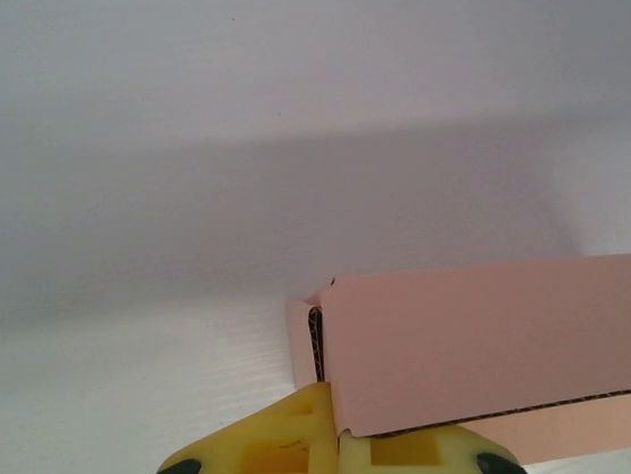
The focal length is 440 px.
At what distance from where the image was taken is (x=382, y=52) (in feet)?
0.710

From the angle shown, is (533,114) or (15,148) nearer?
(15,148)

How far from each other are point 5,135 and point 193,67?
0.277 feet

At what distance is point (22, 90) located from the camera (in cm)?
19.2

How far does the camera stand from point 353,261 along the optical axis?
20.1 cm

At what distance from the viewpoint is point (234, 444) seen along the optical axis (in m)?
0.069

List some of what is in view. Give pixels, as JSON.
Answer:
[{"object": "paper box", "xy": [507, 336]}]

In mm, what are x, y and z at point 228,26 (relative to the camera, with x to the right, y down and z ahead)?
(-40, -98, 208)

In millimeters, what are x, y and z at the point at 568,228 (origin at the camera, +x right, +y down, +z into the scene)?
(126, -4, 217)

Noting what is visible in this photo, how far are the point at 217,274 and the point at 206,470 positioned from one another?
0.438 ft

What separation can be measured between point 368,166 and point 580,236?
113 millimetres

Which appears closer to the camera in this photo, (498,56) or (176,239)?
(176,239)

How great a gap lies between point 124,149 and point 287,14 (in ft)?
0.326

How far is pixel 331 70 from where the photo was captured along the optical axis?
21.2 centimetres

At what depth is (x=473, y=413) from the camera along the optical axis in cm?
7.3

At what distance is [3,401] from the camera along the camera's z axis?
175mm

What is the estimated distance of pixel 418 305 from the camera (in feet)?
0.271

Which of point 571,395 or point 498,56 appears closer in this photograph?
point 571,395
